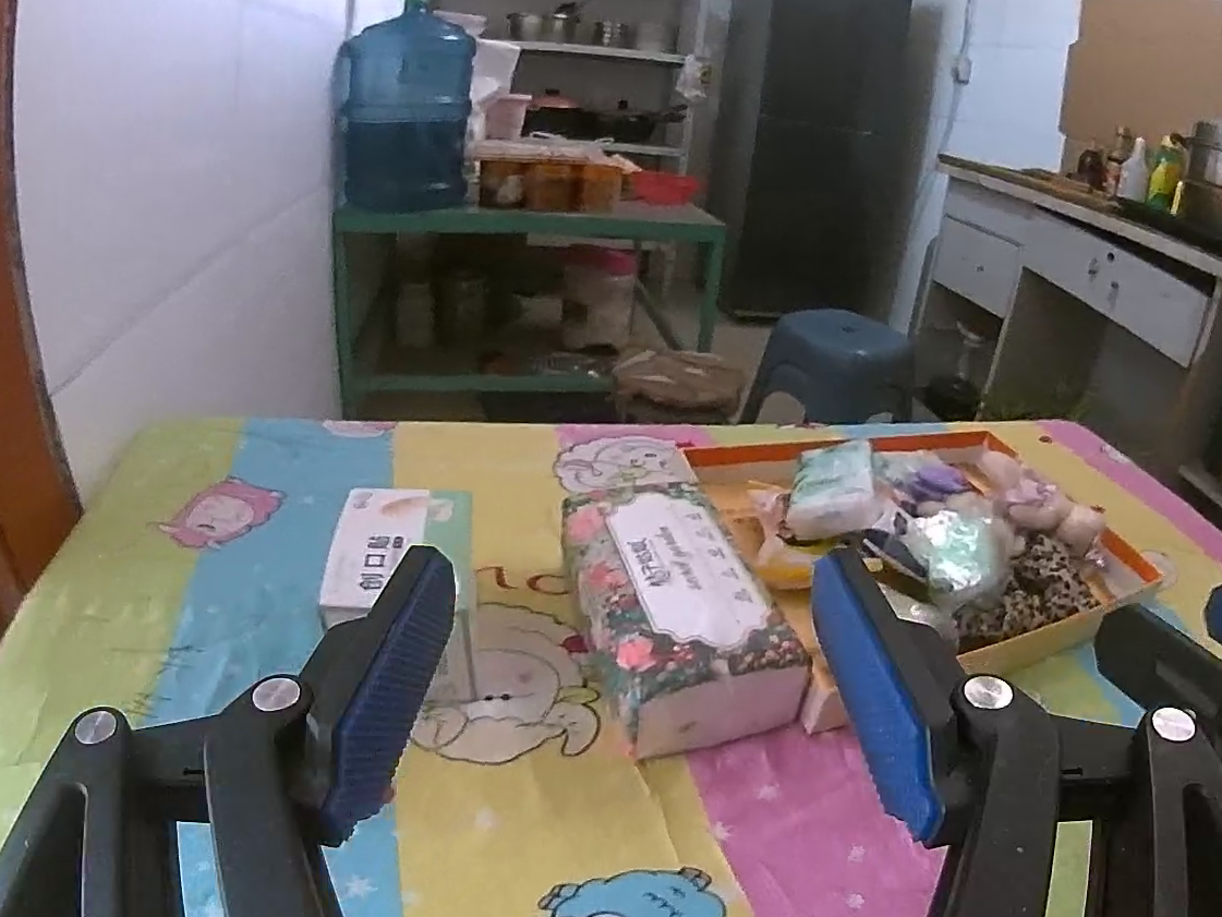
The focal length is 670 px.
(1) Which of these is closer to the viewer: the blue stool or the orange-rimmed box near [1126, 577]?
Solution: the orange-rimmed box
(2) Judging by the image, how wide do you think the floral tissue box near [702, 661] is in mm?
Solution: around 84 millimetres
